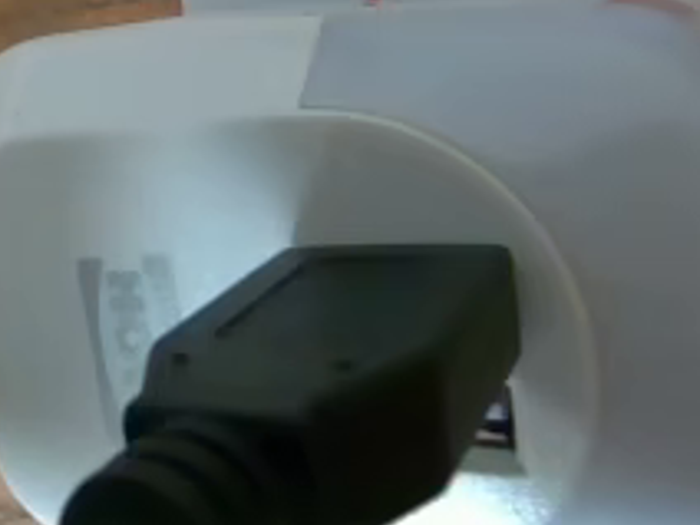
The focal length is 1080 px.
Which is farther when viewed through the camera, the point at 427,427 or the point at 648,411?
the point at 648,411

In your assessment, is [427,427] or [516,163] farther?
[516,163]

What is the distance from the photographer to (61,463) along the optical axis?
99mm

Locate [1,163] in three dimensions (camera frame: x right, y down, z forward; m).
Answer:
(-0.030, -0.009, 0.090)

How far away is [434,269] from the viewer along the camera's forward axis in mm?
71

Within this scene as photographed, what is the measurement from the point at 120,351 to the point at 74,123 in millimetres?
20

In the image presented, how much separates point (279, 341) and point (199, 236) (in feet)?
0.09

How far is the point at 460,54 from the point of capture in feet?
0.26

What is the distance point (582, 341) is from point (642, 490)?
12mm

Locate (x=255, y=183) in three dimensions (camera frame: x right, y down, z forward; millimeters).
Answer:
(-7, -6, 81)

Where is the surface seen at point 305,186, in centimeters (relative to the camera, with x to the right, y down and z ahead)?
(-0.4, -0.6, 7.9)

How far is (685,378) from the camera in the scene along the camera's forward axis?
3.03 inches

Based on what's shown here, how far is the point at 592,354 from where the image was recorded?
0.08 m

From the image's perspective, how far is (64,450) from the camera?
98 mm

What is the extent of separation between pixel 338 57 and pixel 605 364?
28 millimetres

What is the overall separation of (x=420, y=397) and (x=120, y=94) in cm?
4.2

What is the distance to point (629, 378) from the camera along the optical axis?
77mm

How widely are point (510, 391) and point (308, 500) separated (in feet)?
0.10

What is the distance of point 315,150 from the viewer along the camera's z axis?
0.08 meters

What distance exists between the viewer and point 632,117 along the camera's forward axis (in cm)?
7.8
